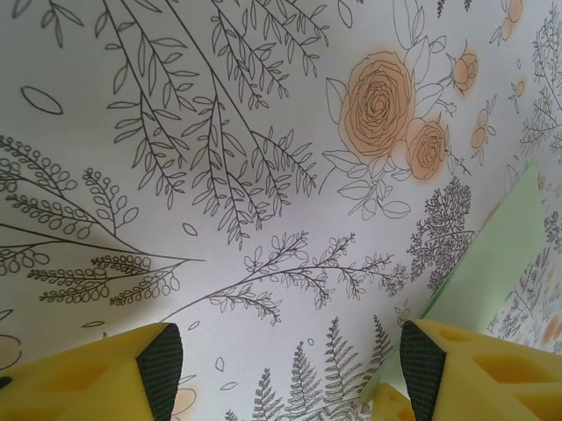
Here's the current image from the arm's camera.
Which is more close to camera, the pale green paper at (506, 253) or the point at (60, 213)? Between the point at (60, 213) and the pale green paper at (506, 253), the nearer to the camera turns out to be the point at (60, 213).
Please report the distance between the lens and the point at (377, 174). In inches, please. The camera sees the point at (377, 174) at a depth of 5.6 inches.
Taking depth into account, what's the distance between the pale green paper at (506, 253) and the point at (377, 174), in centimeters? The distance from the pale green paper at (506, 253) to the point at (377, 174) is 16.8 centimeters.
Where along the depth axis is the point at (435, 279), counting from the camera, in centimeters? The camera sees the point at (435, 279) at a depth of 19.6 centimeters.
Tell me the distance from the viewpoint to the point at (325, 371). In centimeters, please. The z-distance from the camera to the point at (325, 371) is 16.1 centimeters.
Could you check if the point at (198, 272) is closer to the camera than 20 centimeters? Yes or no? Yes
